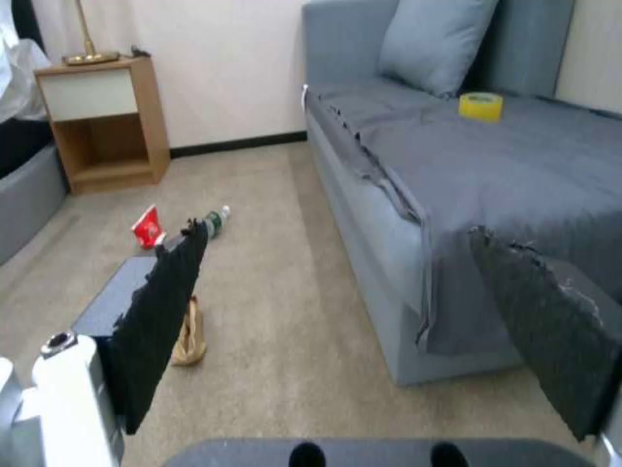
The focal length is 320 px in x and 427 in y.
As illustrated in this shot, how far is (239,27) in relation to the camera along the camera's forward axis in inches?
67.67

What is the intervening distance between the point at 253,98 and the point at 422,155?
1358mm

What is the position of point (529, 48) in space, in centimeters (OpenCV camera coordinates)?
(74.3, -47.5, 106.4)

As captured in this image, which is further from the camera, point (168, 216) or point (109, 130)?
point (109, 130)

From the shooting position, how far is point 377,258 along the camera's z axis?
0.653 meters

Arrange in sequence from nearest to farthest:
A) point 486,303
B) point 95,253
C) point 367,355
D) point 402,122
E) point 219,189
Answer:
point 486,303 → point 367,355 → point 402,122 → point 95,253 → point 219,189

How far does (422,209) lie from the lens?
1.769 ft

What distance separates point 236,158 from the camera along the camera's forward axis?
1828 mm

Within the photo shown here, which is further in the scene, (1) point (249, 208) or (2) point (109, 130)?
(2) point (109, 130)

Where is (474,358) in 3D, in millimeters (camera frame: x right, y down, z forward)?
(351, 200, 674)

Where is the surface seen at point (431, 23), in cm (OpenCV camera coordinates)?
(46.6, -61.7, 122.0)

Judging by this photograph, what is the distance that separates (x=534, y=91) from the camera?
1.096 metres

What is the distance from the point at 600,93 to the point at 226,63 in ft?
5.374

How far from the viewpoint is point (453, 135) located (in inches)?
32.43

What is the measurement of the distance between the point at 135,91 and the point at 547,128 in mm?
1596

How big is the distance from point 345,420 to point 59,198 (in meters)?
1.525

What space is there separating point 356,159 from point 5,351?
982 mm

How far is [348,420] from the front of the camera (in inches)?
25.29

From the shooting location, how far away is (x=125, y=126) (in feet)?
5.590

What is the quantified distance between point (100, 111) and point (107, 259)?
63.3 centimetres

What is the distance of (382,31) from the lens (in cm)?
165.0

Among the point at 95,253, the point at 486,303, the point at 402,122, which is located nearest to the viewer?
the point at 486,303

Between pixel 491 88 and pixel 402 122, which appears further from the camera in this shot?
pixel 491 88
